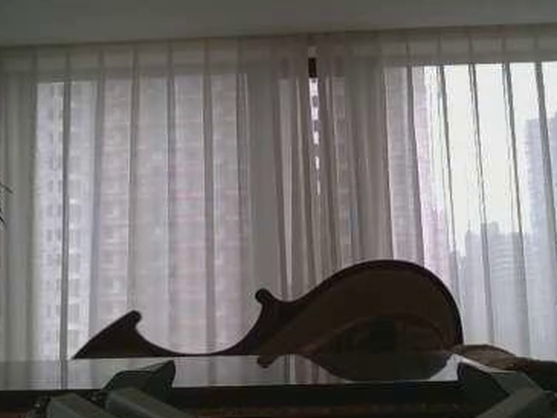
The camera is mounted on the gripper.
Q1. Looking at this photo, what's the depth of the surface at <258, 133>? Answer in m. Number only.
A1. 3.21

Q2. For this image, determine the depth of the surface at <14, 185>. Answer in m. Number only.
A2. 3.24

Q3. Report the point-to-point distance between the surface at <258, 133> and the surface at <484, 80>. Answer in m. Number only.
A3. 1.24

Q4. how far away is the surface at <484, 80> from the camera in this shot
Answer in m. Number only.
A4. 3.21

